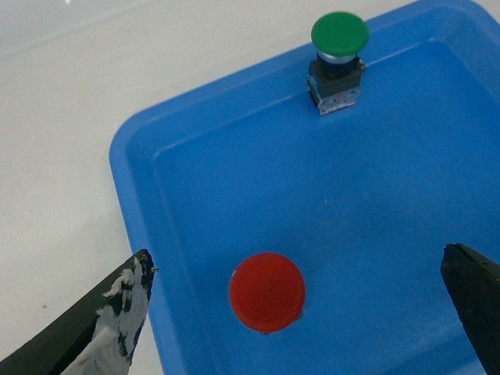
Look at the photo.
Does the TCP fall short of the tray after 200 millimeters along its heading? Answer yes or no. Answer: No
How far must the jaws travel forward to reach the level of the red button (mm)? Number only. Answer: 47
If I wanted my jaws lined up with the tray, how far would I slide sideways (mm)? Number only. Count right as positive. Answer: -108
Should the hand be moved left or right to match up with the red button? Answer: left
